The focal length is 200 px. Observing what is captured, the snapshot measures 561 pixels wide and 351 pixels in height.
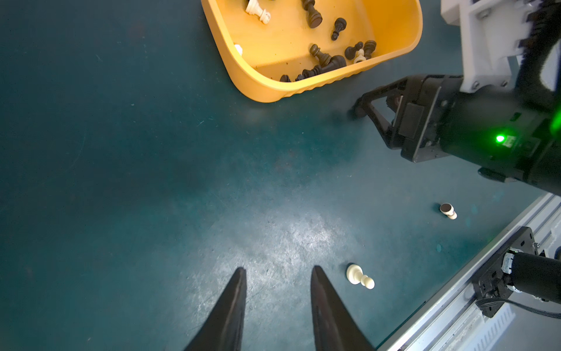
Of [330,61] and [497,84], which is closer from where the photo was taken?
[497,84]

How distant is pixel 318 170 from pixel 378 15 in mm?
215

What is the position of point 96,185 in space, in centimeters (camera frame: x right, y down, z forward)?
(-15.5, 1.1, 16.7)

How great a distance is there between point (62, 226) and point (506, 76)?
36.6 centimetres

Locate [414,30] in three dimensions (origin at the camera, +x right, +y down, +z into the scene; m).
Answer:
(0.160, -0.154, 0.230)

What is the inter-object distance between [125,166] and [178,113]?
0.213ft

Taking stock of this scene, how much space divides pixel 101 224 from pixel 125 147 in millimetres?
64

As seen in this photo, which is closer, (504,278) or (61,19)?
(61,19)

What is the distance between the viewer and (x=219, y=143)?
0.204m

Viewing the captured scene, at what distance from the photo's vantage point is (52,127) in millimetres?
160

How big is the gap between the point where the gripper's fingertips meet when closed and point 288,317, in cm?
15.8

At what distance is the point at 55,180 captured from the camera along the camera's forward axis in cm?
15.8

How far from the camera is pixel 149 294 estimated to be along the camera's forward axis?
6.86 inches

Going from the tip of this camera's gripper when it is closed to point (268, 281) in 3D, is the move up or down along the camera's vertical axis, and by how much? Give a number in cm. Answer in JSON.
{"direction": "down", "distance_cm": 6.0}

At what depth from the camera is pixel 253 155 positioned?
0.215m

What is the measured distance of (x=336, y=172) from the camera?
0.251m

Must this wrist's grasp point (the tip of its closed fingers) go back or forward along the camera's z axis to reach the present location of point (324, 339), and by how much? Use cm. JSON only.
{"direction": "back", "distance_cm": 2.1}

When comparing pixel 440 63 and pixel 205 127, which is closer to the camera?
pixel 205 127

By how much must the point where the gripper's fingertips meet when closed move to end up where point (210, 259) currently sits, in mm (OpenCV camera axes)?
(-67, 30, 98)

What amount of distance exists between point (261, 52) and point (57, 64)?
0.181 m

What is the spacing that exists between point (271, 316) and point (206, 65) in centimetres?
25.7

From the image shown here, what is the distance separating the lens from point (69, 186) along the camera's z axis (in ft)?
0.527

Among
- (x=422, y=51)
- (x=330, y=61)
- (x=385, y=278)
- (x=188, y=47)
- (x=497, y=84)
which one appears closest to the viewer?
(x=497, y=84)

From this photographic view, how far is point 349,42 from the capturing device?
268 mm

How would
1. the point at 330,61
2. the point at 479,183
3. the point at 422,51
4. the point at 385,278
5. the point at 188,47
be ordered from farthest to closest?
the point at 479,183 > the point at 422,51 > the point at 385,278 > the point at 330,61 > the point at 188,47

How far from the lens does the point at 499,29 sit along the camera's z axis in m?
0.134

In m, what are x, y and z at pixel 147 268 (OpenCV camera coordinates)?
(-0.116, 0.082, 0.175)
